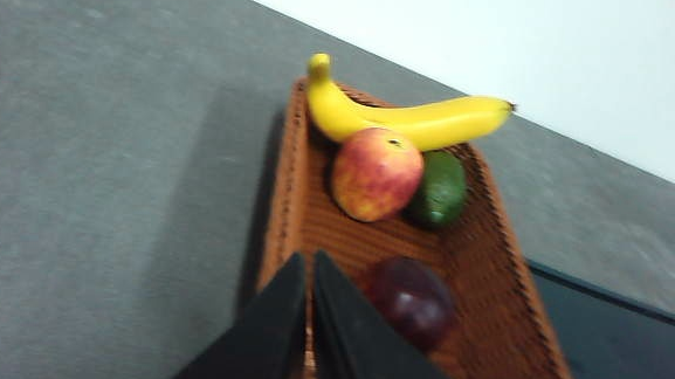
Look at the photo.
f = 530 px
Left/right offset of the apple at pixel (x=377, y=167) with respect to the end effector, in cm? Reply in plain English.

With respect to the gripper tips, the lateral displacement of the apple at pixel (x=377, y=167) is 5.0 cm right.

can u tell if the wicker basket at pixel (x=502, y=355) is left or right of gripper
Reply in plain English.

Horizontally, the wicker basket at pixel (x=502, y=355) is offset from the gripper to the right.

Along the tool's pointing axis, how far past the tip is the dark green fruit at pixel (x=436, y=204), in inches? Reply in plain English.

Along where the gripper points, the separation between its tips and the dark green fruit at pixel (x=436, y=204) is 11.1 in.

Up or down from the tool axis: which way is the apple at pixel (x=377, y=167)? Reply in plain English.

To aim directly at the apple at pixel (x=377, y=167), the end effector must shift, in its own frame, down.

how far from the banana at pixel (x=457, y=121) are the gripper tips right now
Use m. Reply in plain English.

The banana at pixel (x=457, y=121) lies roughly 0.371 m from the fingertips.

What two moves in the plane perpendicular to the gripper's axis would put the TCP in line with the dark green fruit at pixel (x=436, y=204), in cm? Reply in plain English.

The sideways and vertical offset from the gripper's axis to the dark green fruit at pixel (x=436, y=204) is 10.2 cm right and 12.9 cm down.

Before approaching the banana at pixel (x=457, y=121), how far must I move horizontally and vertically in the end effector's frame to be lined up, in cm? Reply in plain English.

The alignment correction needed for the banana at pixel (x=457, y=121) in the gripper's own frame is 13.0 cm right and 7.7 cm down.

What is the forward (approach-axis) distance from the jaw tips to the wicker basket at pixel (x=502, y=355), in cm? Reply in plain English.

The axial distance from the jaws to the wicker basket at pixel (x=502, y=355) is 17.2 cm.

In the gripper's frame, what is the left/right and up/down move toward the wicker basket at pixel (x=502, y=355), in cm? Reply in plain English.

The sideways and vertical offset from the gripper's axis to the wicker basket at pixel (x=502, y=355) is 12.5 cm right and 18.2 cm down.

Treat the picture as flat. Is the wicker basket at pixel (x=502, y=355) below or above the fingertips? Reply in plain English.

In the picture, the wicker basket at pixel (x=502, y=355) is below the fingertips.

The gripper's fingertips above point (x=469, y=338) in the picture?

Yes.

